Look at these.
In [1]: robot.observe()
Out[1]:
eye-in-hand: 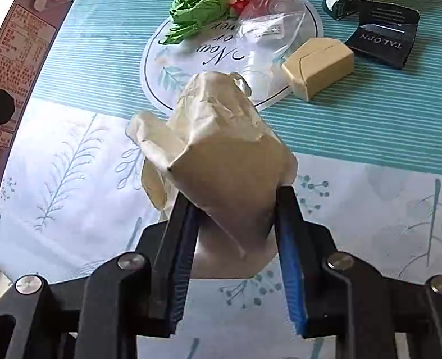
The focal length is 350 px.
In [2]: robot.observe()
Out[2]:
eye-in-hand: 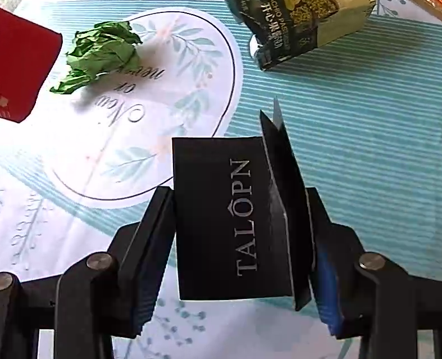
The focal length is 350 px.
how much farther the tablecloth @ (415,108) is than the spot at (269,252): 9.8 cm.
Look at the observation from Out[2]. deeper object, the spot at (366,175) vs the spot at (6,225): The spot at (6,225).
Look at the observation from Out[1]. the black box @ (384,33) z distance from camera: 28.1 cm.
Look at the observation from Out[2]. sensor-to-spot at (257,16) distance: 20.3 cm.
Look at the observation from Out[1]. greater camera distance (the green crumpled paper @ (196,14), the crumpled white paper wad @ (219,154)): The green crumpled paper.
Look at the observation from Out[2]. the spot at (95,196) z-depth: 26.2 cm.
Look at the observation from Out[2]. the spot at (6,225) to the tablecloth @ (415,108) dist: 35.6 cm.
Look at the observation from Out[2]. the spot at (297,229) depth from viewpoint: 9.7 cm.
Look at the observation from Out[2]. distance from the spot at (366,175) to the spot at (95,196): 19.9 cm.
